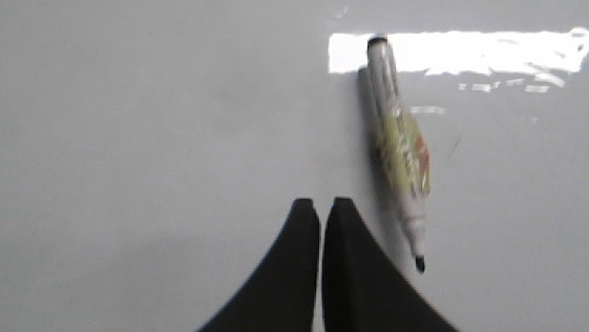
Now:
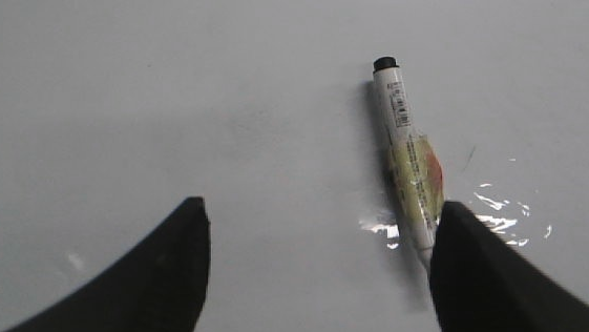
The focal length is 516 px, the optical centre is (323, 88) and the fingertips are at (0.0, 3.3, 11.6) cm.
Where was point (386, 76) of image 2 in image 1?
[379, 50]
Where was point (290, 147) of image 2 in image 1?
[279, 120]
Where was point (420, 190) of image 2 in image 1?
[407, 160]
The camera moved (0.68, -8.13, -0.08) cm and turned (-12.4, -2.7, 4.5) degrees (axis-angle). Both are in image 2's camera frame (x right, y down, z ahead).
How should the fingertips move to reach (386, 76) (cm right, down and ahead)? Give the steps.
Match in image 1: (379, 50)
Lens distortion: small
Corrected for the turn = (379, 50) rotated by (12.4, 2.7, -4.5) degrees = (399, -72)
Parallax in y = -72 − 76 = -148 px
Pixels from centre = -72 − 88 = -160 px
Depth = (focal length × move down − pixels from centre × move ahead) ÷ parallax = (516 × (-8.13) − (-160) × (-0.08)) ÷ (-148) = (-4195.08 − 12.8) ÷ (-148) = -4207.88 ÷ (-148) = 28.4 cm
Right of the camera = (x − centre x) × depth ÷ focal length = (386 − 323) × 28.4 ÷ 516 = 3.5 cm
Down from the camera = (y − centre y) × depth ÷ focal length = (76 − 88) × 28.4 ÷ 516 = -0.7 cm
Offset = (right, down, depth) − fingertips = (3.5, -0.7, 28.4) − (0.0, 3.3, 11.6) = (3.5, -4.0, 16.8) cm
Would closing now pinch that exact spot? no
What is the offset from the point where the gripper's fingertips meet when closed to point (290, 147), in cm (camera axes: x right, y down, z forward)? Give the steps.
Match in image 1: (279, 120)
Lens distortion: small
Corrected for the turn = (279, 120) rotated by (12.4, 2.7, -4.5) degrees = (301, 10)
Parallax in y = 10 − 147 = -137 px
Pixels from centre = 10 − 88 = -78 px
Depth = (focal length × move down − pixels from centre × move ahead) ÷ parallax = (516 × (-8.13) − (-78) × (-0.08)) ÷ (-137) = (-4195.08 − 6.24) ÷ (-137) = -4201.32 ÷ (-137) = 30.7 cm
Right of the camera = (x − centre x) × depth ÷ focal length = (290 − 323) × 30.7 ÷ 516 = -2.0 cm
Down from the camera = (y − centre y) × depth ÷ focal length = (147 − 88) × 30.7 ÷ 516 = 3.5 cm
Offset = (right, down, depth) − fingertips = (-2.0, 3.5, 30.7) − (0.0, 3.3, 11.6) = (-2.0, 0.2, 19.1) cm
Would closing now pinch that exact spot? no
